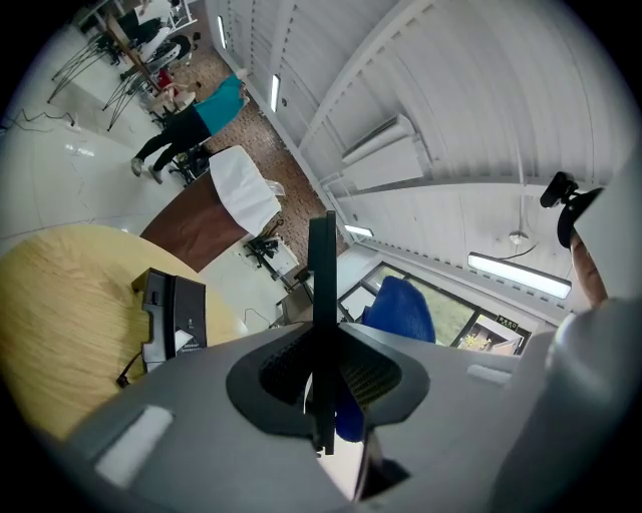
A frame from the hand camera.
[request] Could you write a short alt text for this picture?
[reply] A tilted fisheye view of a bright workspace with a person in a teal top, tables and a white ceiling.
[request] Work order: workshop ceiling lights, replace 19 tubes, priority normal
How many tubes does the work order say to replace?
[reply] 19 tubes
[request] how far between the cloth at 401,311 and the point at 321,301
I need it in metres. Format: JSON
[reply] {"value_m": 0.06}
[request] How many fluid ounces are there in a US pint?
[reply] 16 fluid ounces
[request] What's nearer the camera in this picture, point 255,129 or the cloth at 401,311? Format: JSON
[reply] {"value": "cloth at 401,311"}
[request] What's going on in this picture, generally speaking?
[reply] A wide-angle camera looks past a dark gripper into a large room with a wooden table, a covered table, a blue chair-like shape and a person standing in the background.
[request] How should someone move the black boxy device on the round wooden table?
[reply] Gently, minding its cable
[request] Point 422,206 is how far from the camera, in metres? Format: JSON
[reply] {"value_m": 2.14}
